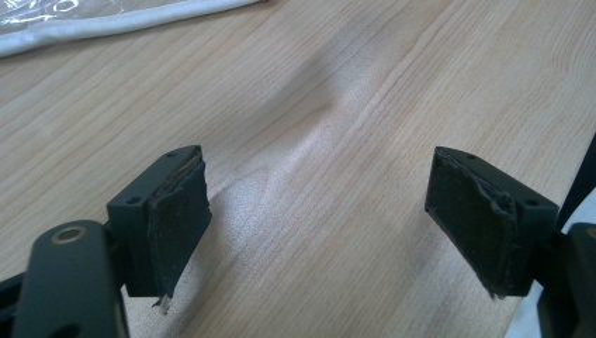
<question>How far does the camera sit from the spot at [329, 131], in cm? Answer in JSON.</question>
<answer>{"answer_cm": 13.1}</answer>
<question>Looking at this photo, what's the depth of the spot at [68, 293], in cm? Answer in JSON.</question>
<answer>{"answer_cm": 5.2}</answer>
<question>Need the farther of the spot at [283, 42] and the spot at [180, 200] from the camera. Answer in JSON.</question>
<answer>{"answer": "spot at [283, 42]"}</answer>
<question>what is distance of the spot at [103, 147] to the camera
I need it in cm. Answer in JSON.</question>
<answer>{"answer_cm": 12.1}</answer>
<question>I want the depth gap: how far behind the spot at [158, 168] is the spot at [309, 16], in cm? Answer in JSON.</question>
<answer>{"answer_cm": 7.4}</answer>
